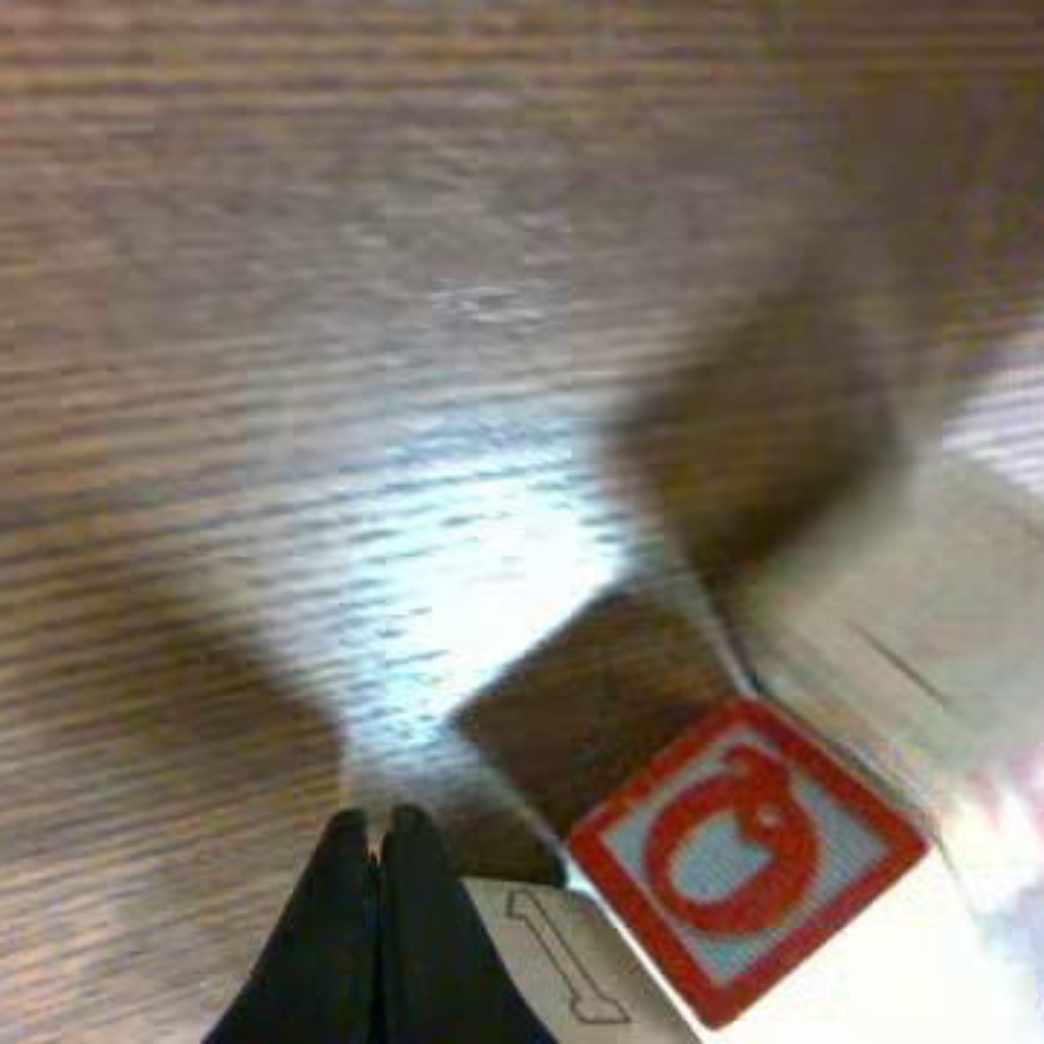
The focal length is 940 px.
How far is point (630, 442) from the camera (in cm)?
9.6
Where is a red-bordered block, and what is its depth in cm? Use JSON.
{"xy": [743, 845], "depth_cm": 10.3}
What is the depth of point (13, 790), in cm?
8.5
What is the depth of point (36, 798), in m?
0.086
